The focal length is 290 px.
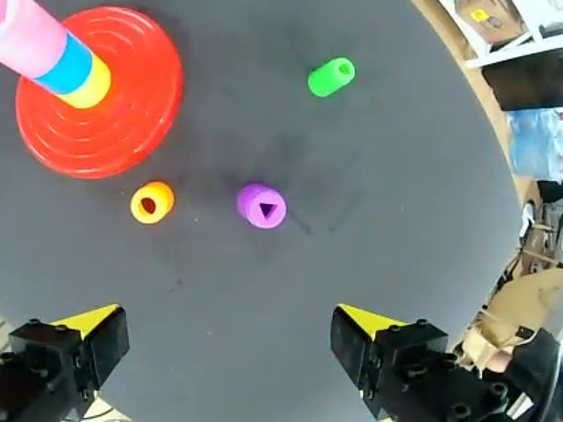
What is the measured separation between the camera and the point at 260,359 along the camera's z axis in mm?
307

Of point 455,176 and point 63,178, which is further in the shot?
point 455,176

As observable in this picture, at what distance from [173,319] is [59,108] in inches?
9.34

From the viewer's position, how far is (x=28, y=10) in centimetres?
7.0

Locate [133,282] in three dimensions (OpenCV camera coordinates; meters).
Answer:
(-0.145, 0.073, 0.254)

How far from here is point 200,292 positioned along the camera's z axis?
27.6cm

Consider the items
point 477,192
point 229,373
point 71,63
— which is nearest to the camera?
point 71,63

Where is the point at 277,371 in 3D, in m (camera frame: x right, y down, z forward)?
(0.001, 0.196, 0.316)

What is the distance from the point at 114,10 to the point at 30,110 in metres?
0.12

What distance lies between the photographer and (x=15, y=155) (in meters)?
0.20

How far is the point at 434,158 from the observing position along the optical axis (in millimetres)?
338

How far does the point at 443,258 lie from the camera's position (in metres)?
0.37

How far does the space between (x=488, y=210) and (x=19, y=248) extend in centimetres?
64.7

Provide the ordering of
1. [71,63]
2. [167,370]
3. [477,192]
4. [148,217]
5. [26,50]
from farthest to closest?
[477,192] > [167,370] > [148,217] > [71,63] > [26,50]

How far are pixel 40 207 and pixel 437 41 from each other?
0.54 metres

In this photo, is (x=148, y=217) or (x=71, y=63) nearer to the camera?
(x=71, y=63)

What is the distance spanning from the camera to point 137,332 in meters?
0.26

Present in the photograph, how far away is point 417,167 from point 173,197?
282 millimetres

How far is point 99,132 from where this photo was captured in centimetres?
20.5

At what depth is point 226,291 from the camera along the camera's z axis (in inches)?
11.15

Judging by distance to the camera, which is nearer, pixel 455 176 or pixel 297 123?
pixel 297 123

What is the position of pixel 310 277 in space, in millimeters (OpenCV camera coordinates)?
(32, 71, 308)

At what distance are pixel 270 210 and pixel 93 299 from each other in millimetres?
205
